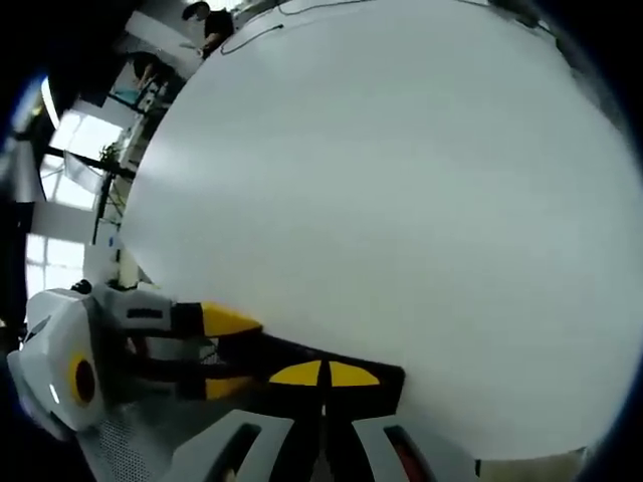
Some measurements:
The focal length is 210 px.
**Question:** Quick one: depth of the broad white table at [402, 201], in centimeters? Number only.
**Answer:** 13

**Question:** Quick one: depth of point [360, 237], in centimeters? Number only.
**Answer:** 13

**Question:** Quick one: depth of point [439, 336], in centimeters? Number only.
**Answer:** 11

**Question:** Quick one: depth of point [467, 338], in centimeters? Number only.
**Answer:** 10

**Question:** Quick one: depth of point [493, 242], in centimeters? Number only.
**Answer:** 10

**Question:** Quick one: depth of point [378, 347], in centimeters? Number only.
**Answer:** 12

